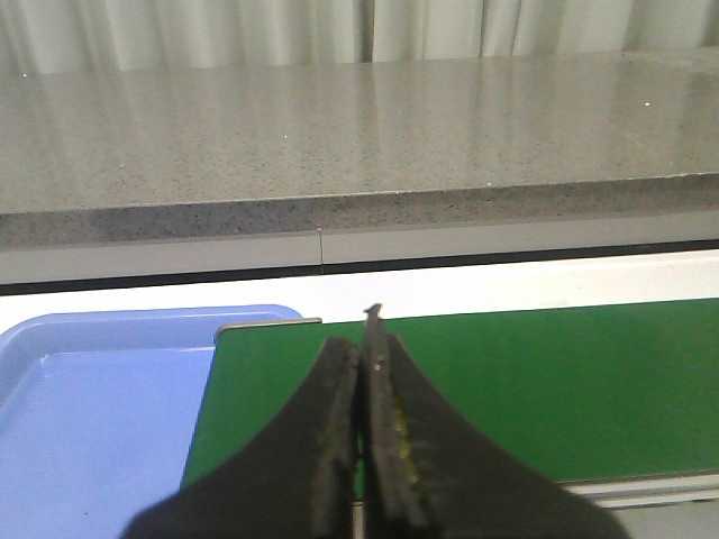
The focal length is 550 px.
In this image, the depth of the spot at pixel (492, 209) is roughly 57.0 cm.
Taking depth into account, the spot at pixel (570, 32) and the spot at pixel (460, 164) are 66.5 cm apart.
The spot at pixel (474, 501) and the spot at pixel (669, 220) are 62.4 cm apart.
The distance between the lens and the spot at pixel (669, 220) is 59.5 cm.
The spot at pixel (699, 283) and the spot at pixel (492, 209) sit about 22.2 cm from each other.
Comparing how far the spot at pixel (283, 136) and the spot at pixel (474, 501) are from the camera, the nearer is the spot at pixel (474, 501).
